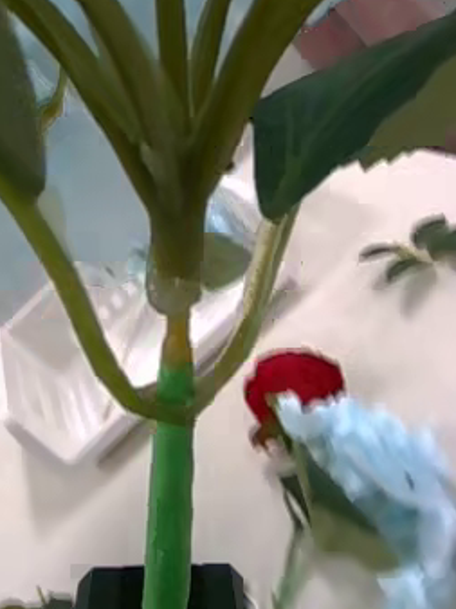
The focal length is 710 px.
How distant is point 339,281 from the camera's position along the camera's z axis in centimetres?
76.0

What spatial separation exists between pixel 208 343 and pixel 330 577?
11.85 inches

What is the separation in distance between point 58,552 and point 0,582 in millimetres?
87

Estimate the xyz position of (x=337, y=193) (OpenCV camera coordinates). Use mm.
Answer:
(134, -138, 884)

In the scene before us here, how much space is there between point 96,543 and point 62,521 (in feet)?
0.257

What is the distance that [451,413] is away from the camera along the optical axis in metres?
0.560

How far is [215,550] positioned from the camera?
2.007 ft

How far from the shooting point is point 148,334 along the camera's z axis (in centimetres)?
91.4

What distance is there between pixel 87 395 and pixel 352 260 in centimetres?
37.7

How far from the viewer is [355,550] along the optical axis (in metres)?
0.456

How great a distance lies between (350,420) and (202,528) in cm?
22.9

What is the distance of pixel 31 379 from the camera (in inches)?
35.59

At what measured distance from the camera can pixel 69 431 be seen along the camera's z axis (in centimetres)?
85.6

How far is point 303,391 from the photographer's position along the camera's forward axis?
593 millimetres

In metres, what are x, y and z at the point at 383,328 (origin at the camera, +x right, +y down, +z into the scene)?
(0.139, 0.020, 0.668)

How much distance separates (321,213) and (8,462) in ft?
1.720

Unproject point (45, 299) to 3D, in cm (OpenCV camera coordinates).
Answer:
(-25.2, -0.7, 96.8)

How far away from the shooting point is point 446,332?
2.027ft
